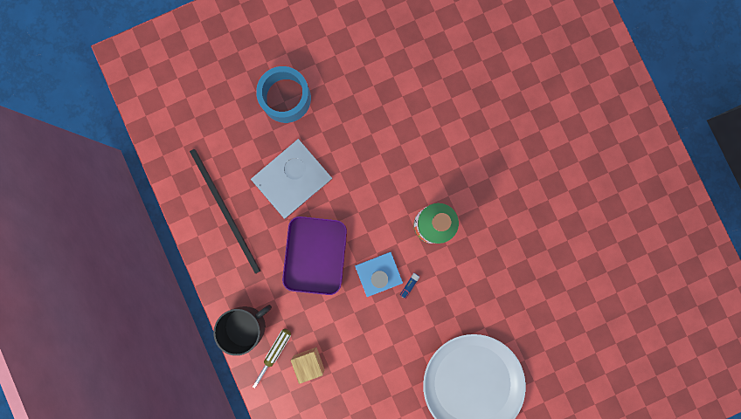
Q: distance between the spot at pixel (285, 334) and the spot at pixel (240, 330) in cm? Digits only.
9
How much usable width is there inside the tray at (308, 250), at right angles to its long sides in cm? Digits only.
11
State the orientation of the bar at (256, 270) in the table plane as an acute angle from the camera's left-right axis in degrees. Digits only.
61
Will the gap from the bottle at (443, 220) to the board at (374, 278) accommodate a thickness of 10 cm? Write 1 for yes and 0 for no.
0
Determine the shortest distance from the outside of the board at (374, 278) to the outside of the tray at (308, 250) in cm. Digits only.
2
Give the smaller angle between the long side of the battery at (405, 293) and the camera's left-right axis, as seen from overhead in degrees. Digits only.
57
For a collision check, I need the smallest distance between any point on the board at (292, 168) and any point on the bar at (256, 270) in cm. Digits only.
7
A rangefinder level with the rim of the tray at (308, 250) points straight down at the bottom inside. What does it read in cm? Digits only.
3
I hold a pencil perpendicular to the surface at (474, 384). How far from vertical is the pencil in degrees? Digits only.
0
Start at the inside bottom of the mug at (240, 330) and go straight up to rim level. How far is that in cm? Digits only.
6
